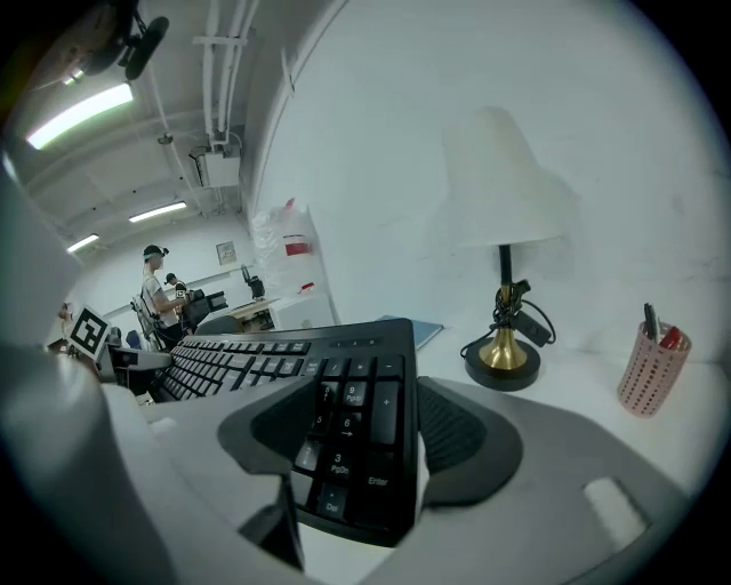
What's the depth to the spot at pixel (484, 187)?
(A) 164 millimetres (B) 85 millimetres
A
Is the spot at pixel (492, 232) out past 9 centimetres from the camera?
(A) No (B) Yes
B
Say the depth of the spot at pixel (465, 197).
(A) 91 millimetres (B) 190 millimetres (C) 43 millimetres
B
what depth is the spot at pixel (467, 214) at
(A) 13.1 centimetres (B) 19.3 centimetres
B
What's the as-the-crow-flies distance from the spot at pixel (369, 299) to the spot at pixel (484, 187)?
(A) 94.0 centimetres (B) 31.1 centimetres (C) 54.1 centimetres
C
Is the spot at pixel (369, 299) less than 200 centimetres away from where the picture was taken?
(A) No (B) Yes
B
